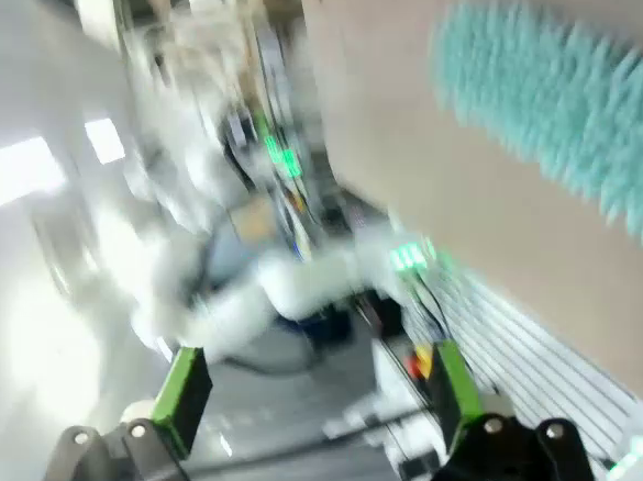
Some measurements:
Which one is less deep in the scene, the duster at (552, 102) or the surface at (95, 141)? The duster at (552, 102)
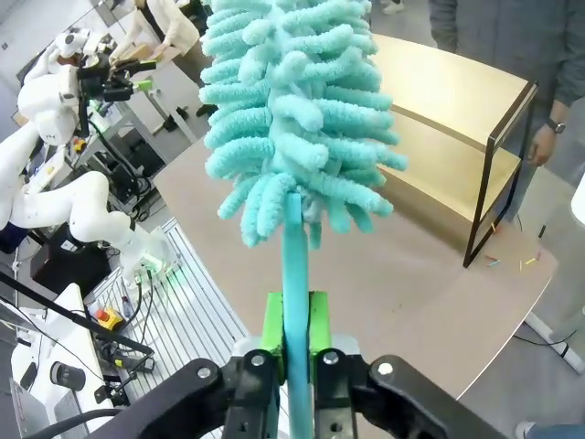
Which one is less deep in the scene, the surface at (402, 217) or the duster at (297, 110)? The duster at (297, 110)
